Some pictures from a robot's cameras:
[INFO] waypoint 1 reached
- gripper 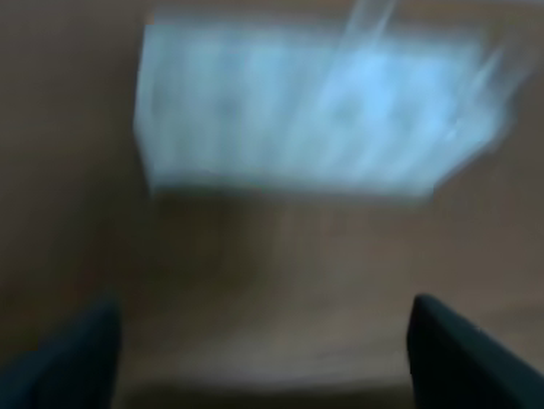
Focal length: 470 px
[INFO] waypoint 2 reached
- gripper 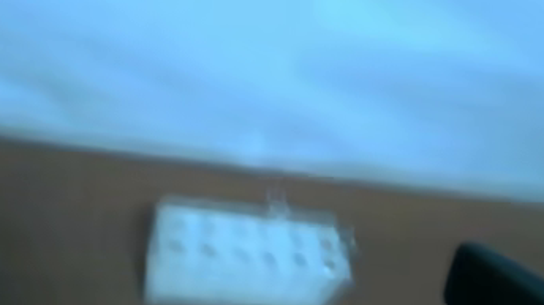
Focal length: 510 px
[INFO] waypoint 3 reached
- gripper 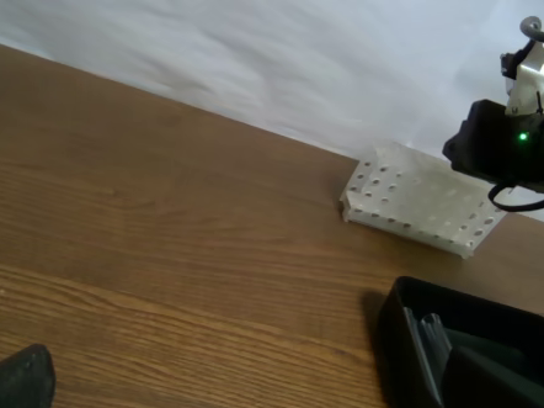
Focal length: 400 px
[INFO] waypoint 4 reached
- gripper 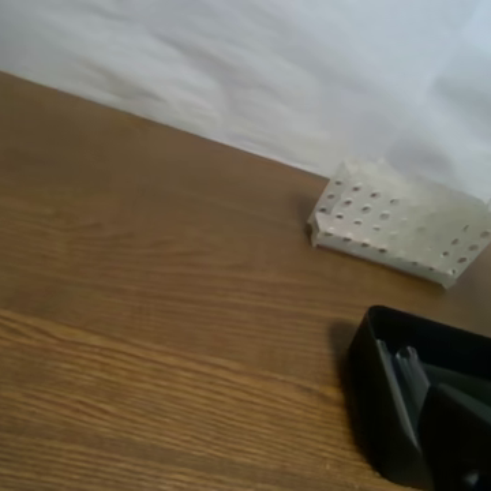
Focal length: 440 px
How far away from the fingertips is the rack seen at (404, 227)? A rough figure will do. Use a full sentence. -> The gap between the jaw tips and the rack seen at (404, 227) is about 44 cm.
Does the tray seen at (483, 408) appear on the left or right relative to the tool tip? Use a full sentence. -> The lateral correction needed for the tray seen at (483, 408) is to the right.
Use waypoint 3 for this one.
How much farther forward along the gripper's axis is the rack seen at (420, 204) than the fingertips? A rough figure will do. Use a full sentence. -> Depth-wise, along the approach, the rack seen at (420, 204) lies in front of the fingers by 37 cm.
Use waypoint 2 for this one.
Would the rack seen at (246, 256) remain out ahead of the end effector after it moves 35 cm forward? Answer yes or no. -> no
